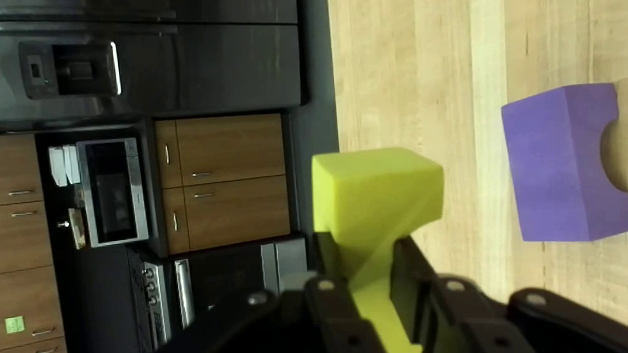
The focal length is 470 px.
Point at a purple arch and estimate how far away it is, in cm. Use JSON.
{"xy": [560, 170], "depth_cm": 23.3}
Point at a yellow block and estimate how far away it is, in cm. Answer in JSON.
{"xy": [375, 194], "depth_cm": 15.2}
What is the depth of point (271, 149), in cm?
262.8
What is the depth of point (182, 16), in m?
2.21
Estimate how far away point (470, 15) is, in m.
0.32
